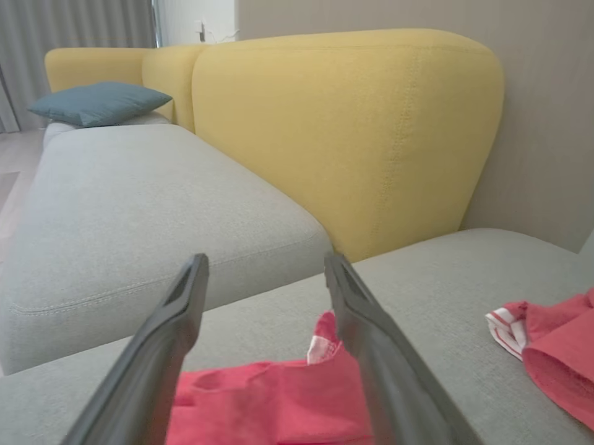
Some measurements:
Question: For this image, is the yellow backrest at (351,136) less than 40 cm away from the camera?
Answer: no

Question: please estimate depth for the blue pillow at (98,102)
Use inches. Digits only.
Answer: 47.9

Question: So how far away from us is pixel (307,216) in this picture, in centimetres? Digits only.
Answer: 63.0

